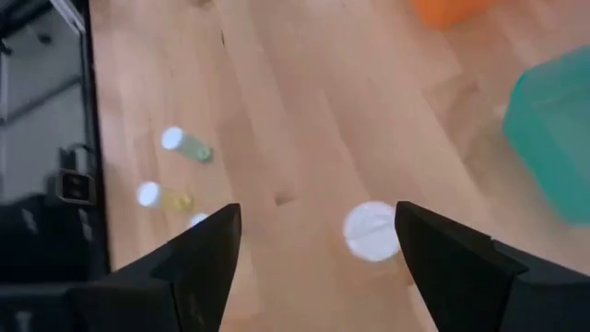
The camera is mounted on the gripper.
1. So, the teal bin located at (564, 181) or the orange bin located at (437, 17), which would you say is closer to the gripper's fingertips? Answer in JSON.
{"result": "teal bin"}
2. In the photo, does the orange bin located at (437, 17) lie right or left of the small bottle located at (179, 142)? Answer in JSON.
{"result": "right"}
3. Would carrying the small bottle to the teal bin located at (564, 181) move it farther from the camera or closer to the camera? Answer in JSON.
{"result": "closer"}
4. Hey, in this wrist-cam shot, is the small bottle down or up from the orange bin located at (437, 17)? Answer in JSON.
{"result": "down"}
